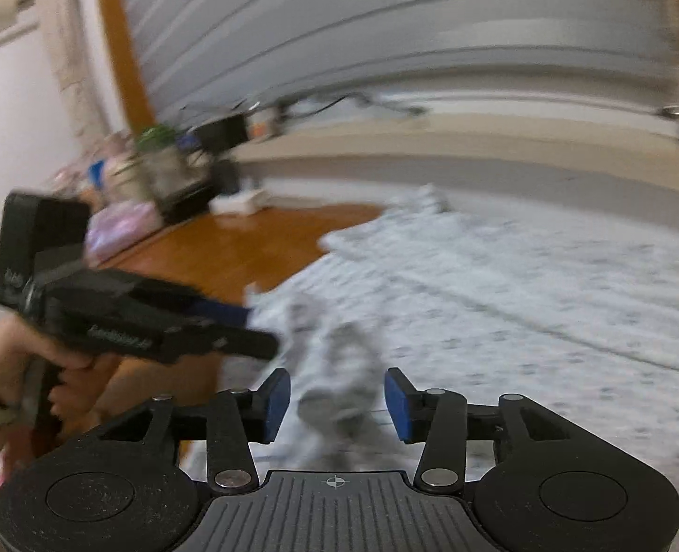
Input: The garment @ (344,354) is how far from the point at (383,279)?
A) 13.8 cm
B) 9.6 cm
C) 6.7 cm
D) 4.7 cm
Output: B) 9.6 cm
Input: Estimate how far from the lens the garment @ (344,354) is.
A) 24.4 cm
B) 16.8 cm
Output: A) 24.4 cm
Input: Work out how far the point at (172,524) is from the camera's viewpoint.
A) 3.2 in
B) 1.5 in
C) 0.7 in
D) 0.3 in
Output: B) 1.5 in
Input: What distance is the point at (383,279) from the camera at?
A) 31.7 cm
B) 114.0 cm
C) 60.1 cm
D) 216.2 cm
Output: A) 31.7 cm
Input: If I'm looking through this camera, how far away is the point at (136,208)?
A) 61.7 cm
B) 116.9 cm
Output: A) 61.7 cm
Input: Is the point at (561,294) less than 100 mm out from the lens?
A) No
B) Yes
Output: A) No
